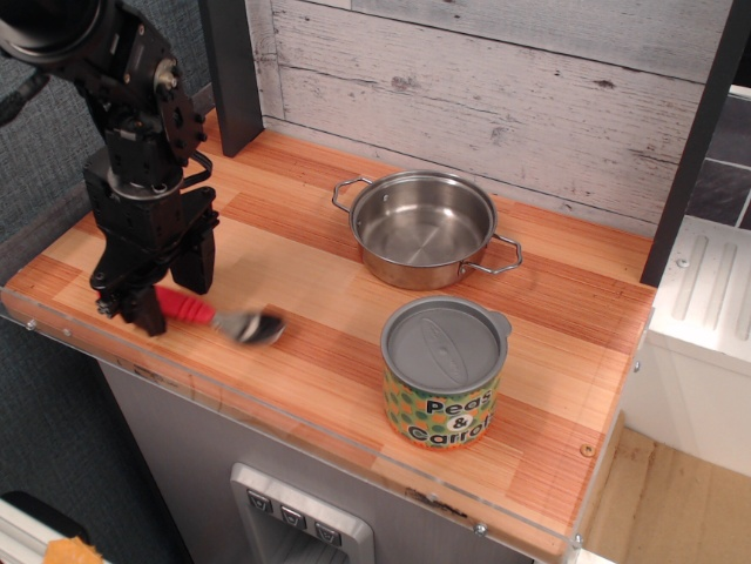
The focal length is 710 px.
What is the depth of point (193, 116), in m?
0.385
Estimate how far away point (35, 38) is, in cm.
26.7
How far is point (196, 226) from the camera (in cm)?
45.4
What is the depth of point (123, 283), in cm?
41.0
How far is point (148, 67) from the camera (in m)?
0.328
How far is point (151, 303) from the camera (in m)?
0.427
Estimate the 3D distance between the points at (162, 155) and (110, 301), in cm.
9.3
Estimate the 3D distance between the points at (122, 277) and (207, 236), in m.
0.068
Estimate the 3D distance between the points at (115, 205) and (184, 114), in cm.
7.1
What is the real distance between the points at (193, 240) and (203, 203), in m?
0.024
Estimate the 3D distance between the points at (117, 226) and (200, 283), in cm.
7.8
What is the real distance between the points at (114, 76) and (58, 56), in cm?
4.5
